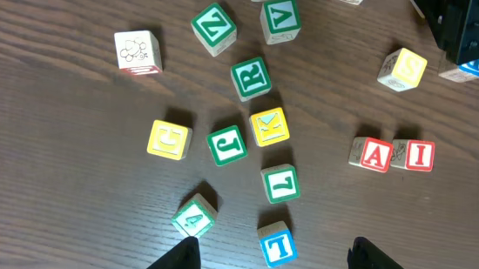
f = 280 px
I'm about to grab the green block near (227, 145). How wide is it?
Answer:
It's about 1.2 inches across.
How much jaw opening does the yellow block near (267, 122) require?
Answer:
Approximately 1.2 inches.
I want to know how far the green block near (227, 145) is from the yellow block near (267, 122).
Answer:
They're about 1.7 inches apart.
